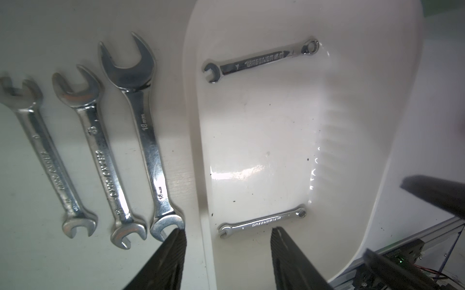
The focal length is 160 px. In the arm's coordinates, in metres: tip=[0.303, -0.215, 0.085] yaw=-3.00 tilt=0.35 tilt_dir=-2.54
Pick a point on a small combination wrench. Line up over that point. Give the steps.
Small combination wrench: at (304, 48)
Where the gripper would land: (207, 173)
Gap right in the picture ≈ 0.097 m
Gap up in the picture ≈ 0.108 m
Picture right, in the arm's axes = (cos(yaw), sin(yaw)) = (cos(-3.00), sin(-3.00)) = (-0.990, -0.141)
Picture up, in the arm's axes = (-sin(yaw), cos(yaw)) = (0.141, -0.990)
Move = gap right × picture right + gap up × picture up = 0.097 × (-0.990, -0.141) + 0.108 × (0.141, -0.990) = (-0.081, -0.121) m
New position = tip + move = (0.303, -0.215) + (-0.081, -0.121) = (0.222, -0.336) m
Length of the move = √((-0.081)² + (-0.121)²) = 0.146 m
Lined up to begin with (within 0.02 m)? 0.146 ≥ 0.02, so no
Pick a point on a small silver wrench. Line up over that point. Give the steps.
Small silver wrench: at (226, 228)
Where the gripper would land: (207, 173)
Gap right in the picture ≈ 0.019 m
Gap up in the picture ≈ -0.071 m
Picture right, in the arm's axes = (cos(yaw), sin(yaw)) = (cos(-3.00), sin(-3.00)) = (-0.990, -0.141)
Picture up, in the arm's axes = (-sin(yaw), cos(yaw)) = (0.141, -0.990)
Move = gap right × picture right + gap up × picture up = 0.019 × (-0.990, -0.141) + (-0.071) × (0.141, -0.990) = (-0.029, 0.068) m
New position = tip + move = (0.303, -0.215) + (-0.029, 0.068) = (0.274, -0.147) m
Length of the move = √((-0.029)² + 0.068²) = 0.074 m
Lined up to begin with (within 0.02 m)? 0.074 ≥ 0.02, so no
